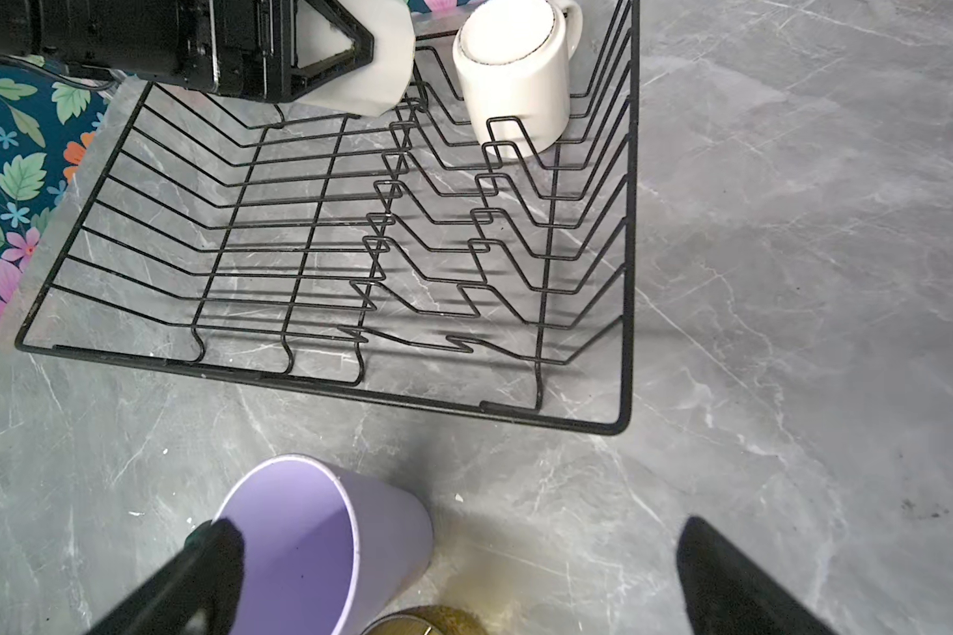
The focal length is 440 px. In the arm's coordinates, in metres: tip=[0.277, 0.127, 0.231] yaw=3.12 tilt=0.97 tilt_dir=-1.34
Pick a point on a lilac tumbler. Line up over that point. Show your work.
Lilac tumbler: at (336, 532)
Going straight down, the gripper lands at: (562, 535)
Offset right in the image ≈ -0.148 m
Offset up in the image ≈ -0.001 m
Image right, in the arm's axes = (cos(yaw), sin(yaw)) = (cos(3.12), sin(3.12)) = (-1.000, 0.022)
Image up, in the arm's axes = (-sin(yaw), cos(yaw)) = (-0.022, -1.000)
Move = offset right · image right + offset up · image up = -0.148 · (-1.000, 0.022) + (-0.001) · (-0.022, -1.000) = (0.148, -0.002) m
Goal = tip + move = (0.277, 0.127) + (0.148, -0.002) = (0.425, 0.125) m
Length of the move = √(0.148² + (-0.002)²) = 0.148 m
Lined up to begin with (within 0.02 m)? 0.148 ≥ 0.02, so no
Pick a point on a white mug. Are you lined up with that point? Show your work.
White mug: at (514, 44)
Going straight down, the gripper lands at: (562, 535)
Offset right in the image ≈ 0.010 m, after correcting for the viewing angle (in raw pixels, the point is left of the landing spot)
Offset up in the image ≈ 0.283 m
Image right, in the arm's axes = (cos(yaw), sin(yaw)) = (cos(3.12), sin(3.12)) = (-1.000, 0.022)
Image up, in the arm's axes = (-sin(yaw), cos(yaw)) = (-0.022, -1.000)
Move = offset right · image right + offset up · image up = 0.010 · (-1.000, 0.022) + 0.283 · (-0.022, -1.000) = (-0.016, -0.283) m
Goal = tip + move = (0.277, 0.127) + (-0.016, -0.283) = (0.261, -0.156) m
Length of the move = √((-0.016)² + (-0.283)²) = 0.283 m
Lined up (within 0.02 m)? 0.283 ≥ 0.02, so no
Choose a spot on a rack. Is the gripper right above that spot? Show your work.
Rack: at (293, 247)
Going straight down, the gripper lands at: (562, 535)
Offset right in the image ≈ -0.242 m
Offset up in the image ≈ 0.241 m
Image right, in the arm's axes = (cos(yaw), sin(yaw)) = (cos(3.12), sin(3.12)) = (-1.000, 0.022)
Image up, in the arm's axes = (-sin(yaw), cos(yaw)) = (-0.022, -1.000)
Move = offset right · image right + offset up · image up = -0.242 · (-1.000, 0.022) + 0.241 · (-0.022, -1.000) = (0.237, -0.246) m
Goal = tip + move = (0.277, 0.127) + (0.237, -0.246) = (0.514, -0.119) m
Length of the move = √(0.237² + (-0.246)²) = 0.342 m
Lined up (within 0.02 m)? 0.342 ≥ 0.02, so no
